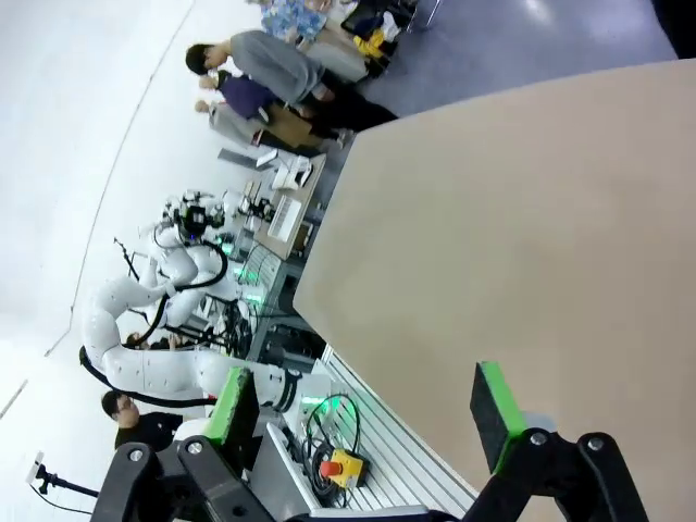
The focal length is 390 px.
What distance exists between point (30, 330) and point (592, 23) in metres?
5.141

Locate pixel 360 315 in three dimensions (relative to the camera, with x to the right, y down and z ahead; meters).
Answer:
(0.024, 0.102, 0.841)

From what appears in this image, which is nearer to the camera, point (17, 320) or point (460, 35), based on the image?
point (460, 35)

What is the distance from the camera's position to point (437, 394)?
55.8cm

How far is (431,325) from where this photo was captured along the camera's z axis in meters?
0.628

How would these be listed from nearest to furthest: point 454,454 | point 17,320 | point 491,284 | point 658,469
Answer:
1. point 658,469
2. point 454,454
3. point 491,284
4. point 17,320

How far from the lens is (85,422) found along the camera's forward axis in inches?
108.82

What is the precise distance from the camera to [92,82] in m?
2.856

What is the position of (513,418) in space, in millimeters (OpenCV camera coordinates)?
(49, 44, 104)

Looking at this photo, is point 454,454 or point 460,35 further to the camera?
point 460,35

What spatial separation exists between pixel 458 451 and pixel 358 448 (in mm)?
508

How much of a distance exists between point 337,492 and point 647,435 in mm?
842

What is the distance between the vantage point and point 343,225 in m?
1.087

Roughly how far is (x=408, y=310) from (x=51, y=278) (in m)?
3.873

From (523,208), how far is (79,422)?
3.736 m

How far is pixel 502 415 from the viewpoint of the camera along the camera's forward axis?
10.6 cm

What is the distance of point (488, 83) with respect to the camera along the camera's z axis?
2152mm

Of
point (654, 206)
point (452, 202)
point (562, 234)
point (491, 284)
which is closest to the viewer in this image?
point (654, 206)

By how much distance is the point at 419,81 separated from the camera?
9.943 feet

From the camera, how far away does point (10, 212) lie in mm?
2777

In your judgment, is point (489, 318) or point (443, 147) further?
point (443, 147)

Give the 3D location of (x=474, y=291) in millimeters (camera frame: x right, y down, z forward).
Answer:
(185, 35, 563)

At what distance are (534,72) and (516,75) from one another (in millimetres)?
155
